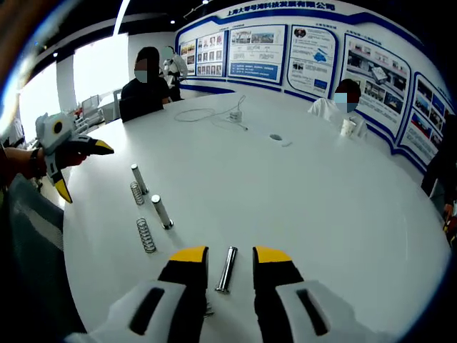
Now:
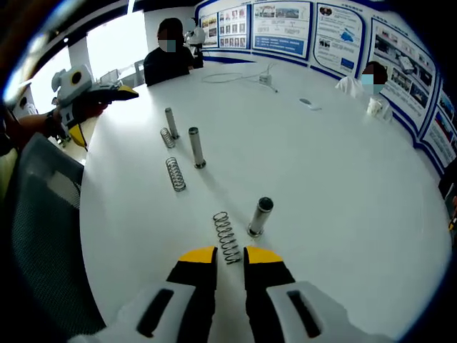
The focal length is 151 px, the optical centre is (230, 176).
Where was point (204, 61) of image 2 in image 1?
[181, 90]
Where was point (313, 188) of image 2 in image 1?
[278, 241]
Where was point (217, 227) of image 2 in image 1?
hidden
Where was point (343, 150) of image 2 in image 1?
[314, 190]
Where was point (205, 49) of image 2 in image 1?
[182, 77]
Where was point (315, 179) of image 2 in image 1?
[281, 231]
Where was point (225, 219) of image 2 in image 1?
hidden
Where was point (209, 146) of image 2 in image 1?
[176, 204]
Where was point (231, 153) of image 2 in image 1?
[197, 212]
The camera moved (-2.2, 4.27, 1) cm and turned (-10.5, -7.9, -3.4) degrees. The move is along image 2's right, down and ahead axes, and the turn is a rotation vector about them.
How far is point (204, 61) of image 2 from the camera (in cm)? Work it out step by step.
In image 1: (181, 90)
Lens distortion: too large to triangulate
Depth ≈ 343.9 cm
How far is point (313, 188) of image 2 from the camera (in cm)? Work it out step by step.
In image 1: (278, 241)
Lens distortion: too large to triangulate
Depth ≈ 17.7 cm
